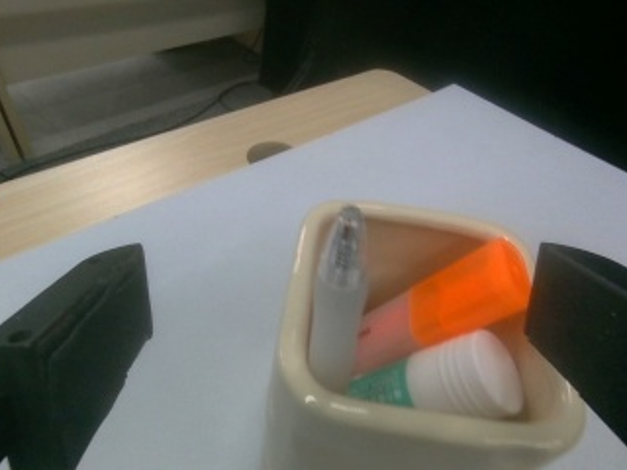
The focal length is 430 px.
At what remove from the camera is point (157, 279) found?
24.8cm

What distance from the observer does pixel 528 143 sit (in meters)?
0.421

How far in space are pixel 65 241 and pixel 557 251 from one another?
10.41 inches

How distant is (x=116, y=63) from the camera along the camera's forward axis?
176.6 cm

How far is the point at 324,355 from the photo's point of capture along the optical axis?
101mm

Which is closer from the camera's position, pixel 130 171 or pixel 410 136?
pixel 130 171

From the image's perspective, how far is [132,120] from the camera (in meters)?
1.517

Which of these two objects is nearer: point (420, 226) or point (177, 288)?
point (420, 226)

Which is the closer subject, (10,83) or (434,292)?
(434,292)

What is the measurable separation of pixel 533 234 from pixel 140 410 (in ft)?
0.957

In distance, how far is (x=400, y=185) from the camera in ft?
1.135

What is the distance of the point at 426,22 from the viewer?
112.7cm

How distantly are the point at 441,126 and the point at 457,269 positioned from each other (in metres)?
0.311

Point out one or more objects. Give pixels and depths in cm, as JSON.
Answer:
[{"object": "cream cup", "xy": [414, 412], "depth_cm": 10.3}]

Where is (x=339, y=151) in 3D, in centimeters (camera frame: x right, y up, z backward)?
(2.2, 7.2, -36.9)

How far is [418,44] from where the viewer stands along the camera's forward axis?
3.814ft

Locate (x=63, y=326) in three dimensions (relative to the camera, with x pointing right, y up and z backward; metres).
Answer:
(-0.038, -0.014, -0.063)

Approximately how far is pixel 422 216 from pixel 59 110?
1698 mm
